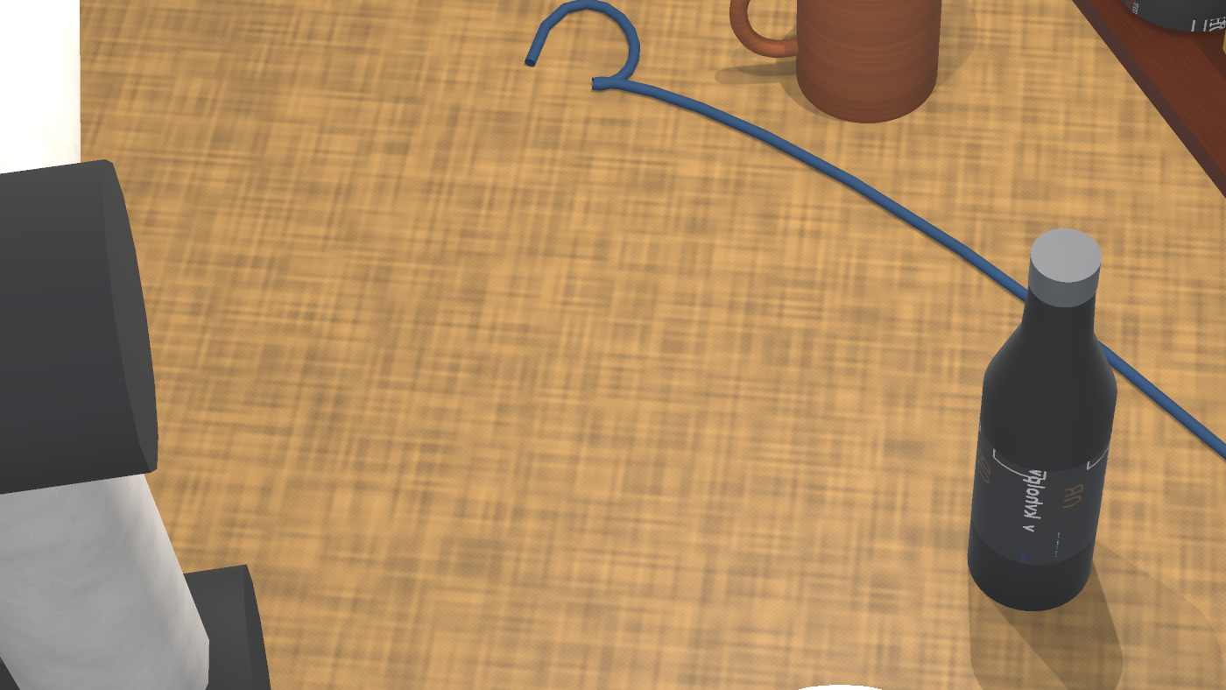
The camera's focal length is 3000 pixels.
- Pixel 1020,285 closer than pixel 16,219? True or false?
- False.
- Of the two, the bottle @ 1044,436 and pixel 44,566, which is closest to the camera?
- Pixel 44,566.
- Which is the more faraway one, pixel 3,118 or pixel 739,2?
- Pixel 739,2.
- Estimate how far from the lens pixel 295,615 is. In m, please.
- 1.46 m.
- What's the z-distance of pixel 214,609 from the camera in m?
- 1.26 m.
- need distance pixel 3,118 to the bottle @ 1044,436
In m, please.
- 0.54 m.
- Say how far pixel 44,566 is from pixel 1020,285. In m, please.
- 0.67 m.
